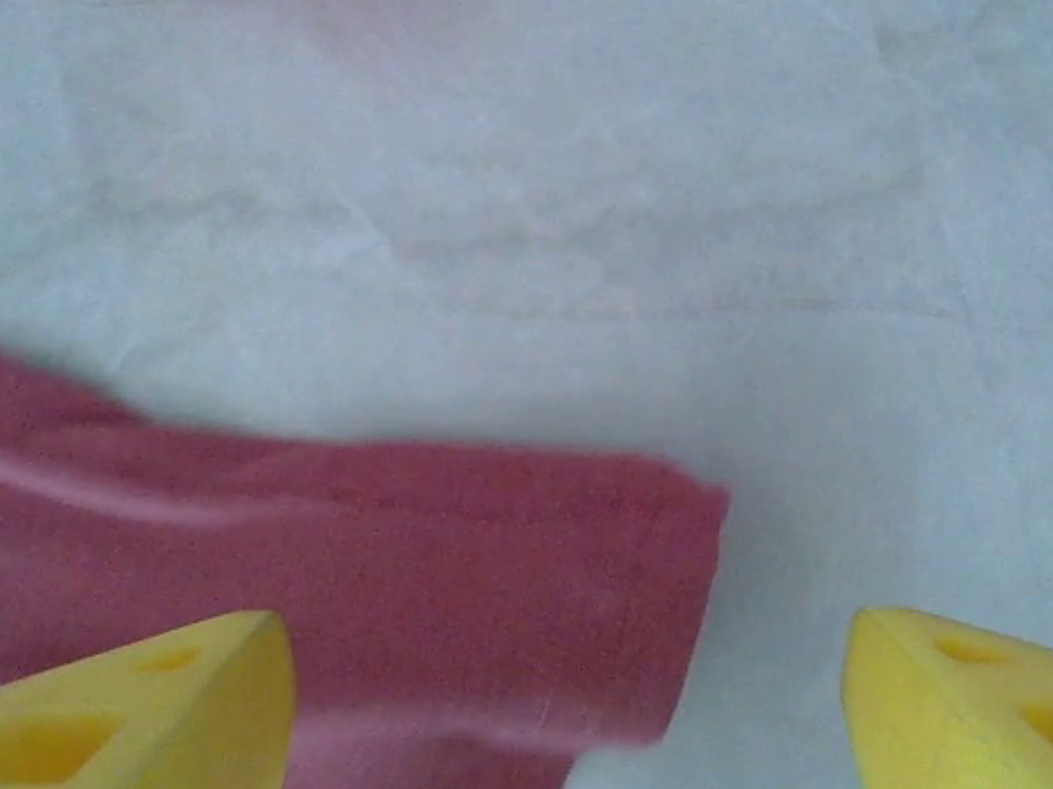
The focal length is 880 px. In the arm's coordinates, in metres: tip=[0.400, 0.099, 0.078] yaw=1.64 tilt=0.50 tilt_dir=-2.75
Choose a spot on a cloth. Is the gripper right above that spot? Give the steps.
Cloth: pixel (489, 608)
Spot straight below the gripper: (621, 539)
Gap right in the picture ≈ -0.022 m
Gap up in the picture ≈ -0.011 m
Picture right, in the arm's axes = (cos(yaw), sin(yaw)) = (cos(1.64), sin(1.64)) = (-0.069, 0.998)
Picture up, in the arm's axes = (-sin(yaw), cos(yaw)) = (-0.998, -0.069)
Move = gap right · picture right + gap up · picture up = -0.022 · (-0.069, 0.998) + (-0.011) · (-0.998, -0.069) = (0.012, -0.021) m
Goal = tip + move = (0.400, 0.099) + (0.012, -0.021) = (0.412, 0.078) m
Distance to move = √(0.012² + (-0.021)²) = 0.024 m
Lined up (within 0.02 m)? 0.024 ≥ 0.02, so no
